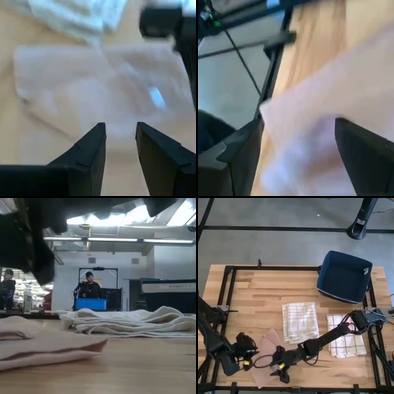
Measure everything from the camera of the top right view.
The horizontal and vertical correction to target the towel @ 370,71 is 8.2 centimeters to the right and 1.6 centimeters up.
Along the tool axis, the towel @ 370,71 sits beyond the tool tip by 9.2 centimeters.
